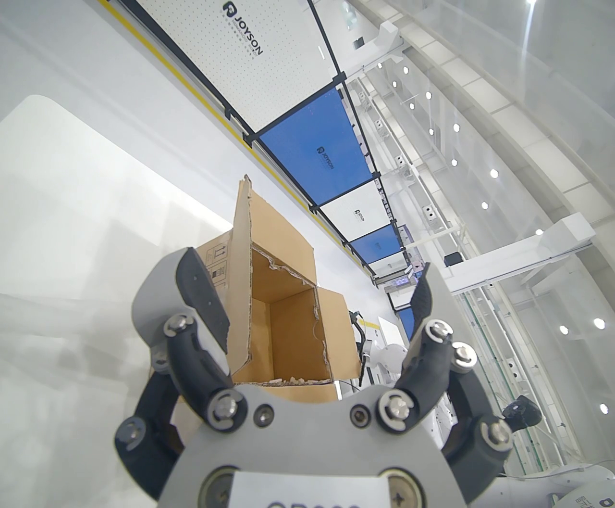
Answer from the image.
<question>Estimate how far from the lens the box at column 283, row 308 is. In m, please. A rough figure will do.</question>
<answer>0.6 m.</answer>
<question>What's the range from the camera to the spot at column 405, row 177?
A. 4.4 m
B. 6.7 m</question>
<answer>B</answer>
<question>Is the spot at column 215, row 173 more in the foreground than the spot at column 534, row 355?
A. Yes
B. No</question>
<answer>A</answer>
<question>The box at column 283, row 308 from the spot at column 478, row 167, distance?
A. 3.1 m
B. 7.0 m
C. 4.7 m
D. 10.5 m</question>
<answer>B</answer>
